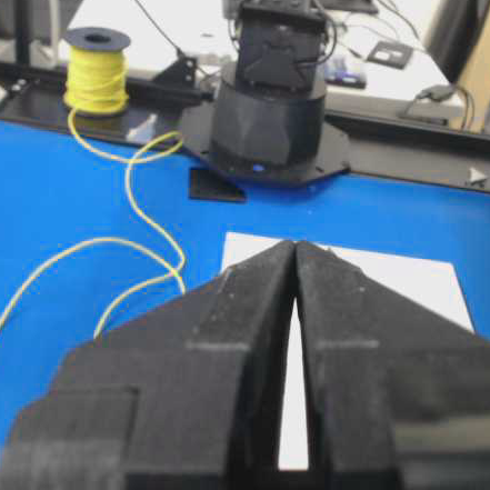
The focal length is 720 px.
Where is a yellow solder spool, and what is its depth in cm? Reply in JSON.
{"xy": [97, 68], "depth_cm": 84.8}
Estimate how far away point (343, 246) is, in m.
0.71
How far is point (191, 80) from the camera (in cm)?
98.0
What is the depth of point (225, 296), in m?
0.10
